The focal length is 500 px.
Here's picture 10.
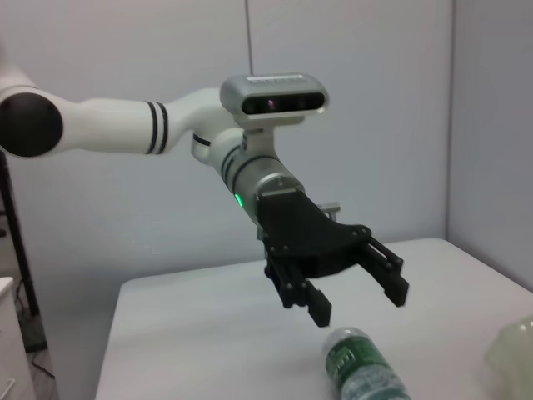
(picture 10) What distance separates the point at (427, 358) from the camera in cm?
~58.5 centimeters
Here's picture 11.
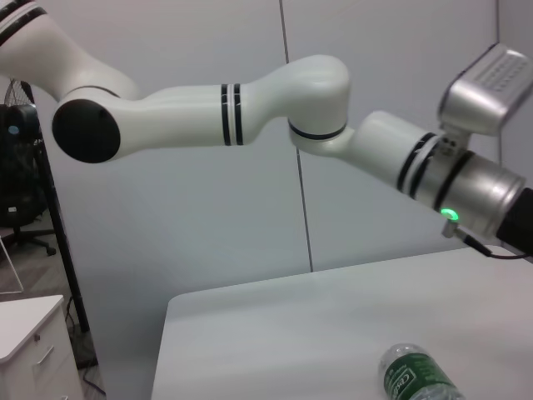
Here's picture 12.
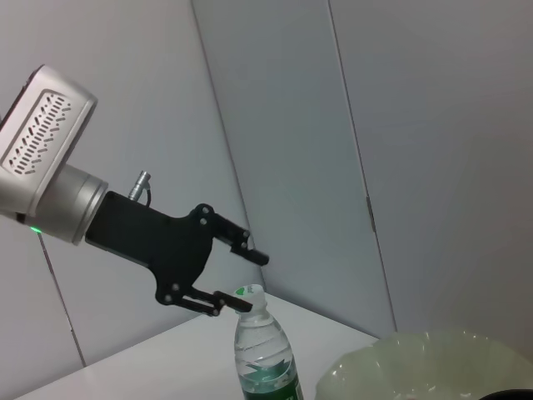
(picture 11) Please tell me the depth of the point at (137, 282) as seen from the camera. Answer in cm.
~87.6 centimeters
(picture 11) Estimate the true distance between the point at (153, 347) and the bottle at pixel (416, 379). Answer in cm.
~57.5 centimeters
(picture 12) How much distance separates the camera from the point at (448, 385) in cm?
~54.5 centimeters
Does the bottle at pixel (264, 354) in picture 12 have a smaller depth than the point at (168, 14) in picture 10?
yes
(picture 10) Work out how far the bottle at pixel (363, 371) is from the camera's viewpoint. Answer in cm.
~47.4 centimeters
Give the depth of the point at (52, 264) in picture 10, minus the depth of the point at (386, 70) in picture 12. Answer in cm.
33.2 centimeters
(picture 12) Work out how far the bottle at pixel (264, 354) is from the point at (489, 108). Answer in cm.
~30.6 centimeters
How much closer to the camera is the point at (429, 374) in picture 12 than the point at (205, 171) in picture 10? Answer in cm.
30.6 centimeters
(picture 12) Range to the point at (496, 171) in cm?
~45.4 centimeters
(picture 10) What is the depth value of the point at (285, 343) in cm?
~63.7 centimeters
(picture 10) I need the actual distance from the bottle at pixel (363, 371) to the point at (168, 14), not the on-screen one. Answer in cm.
~59.0 centimeters
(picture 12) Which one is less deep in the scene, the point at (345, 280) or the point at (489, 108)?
the point at (489, 108)
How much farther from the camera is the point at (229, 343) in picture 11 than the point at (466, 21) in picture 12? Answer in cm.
24.8 centimeters
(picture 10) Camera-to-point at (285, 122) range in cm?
~46.1 centimeters
